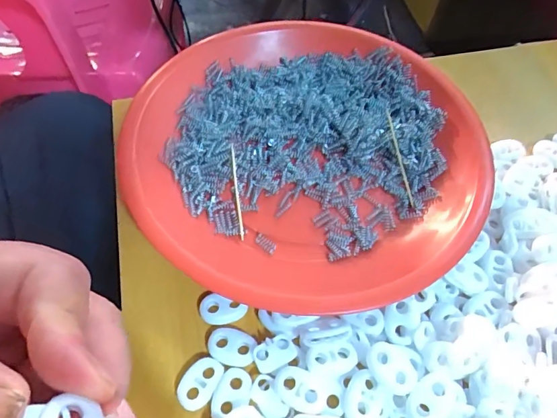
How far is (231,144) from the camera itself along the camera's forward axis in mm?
245

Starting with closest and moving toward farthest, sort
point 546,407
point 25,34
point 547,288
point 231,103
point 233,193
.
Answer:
point 546,407 → point 547,288 → point 233,193 → point 231,103 → point 25,34

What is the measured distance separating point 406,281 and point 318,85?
5.52 inches

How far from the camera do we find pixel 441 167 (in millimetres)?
237

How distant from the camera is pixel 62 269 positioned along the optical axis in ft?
0.400

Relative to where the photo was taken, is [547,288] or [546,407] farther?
[547,288]

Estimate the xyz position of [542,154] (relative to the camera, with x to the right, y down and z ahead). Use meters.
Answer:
(0.159, -0.033, 0.257)

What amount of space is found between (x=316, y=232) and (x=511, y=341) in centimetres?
10.0

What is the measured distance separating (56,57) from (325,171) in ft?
1.525

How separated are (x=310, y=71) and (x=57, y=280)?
205 millimetres

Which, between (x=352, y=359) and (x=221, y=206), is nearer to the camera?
(x=352, y=359)

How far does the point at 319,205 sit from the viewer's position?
0.230 metres

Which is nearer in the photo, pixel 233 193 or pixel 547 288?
pixel 547 288

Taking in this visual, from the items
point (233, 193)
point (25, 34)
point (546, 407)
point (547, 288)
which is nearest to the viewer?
point (546, 407)

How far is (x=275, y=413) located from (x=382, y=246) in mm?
95

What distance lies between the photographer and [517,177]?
241 millimetres

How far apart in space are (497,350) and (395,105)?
5.83 inches

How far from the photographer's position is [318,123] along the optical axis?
25.2 centimetres

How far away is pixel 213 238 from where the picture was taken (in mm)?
217

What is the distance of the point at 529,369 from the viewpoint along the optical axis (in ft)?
0.573

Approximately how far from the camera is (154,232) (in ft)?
0.650

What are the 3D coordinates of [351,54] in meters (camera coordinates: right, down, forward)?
(0.047, -0.099, 0.275)

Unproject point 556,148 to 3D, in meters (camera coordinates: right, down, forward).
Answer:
(0.168, -0.037, 0.258)
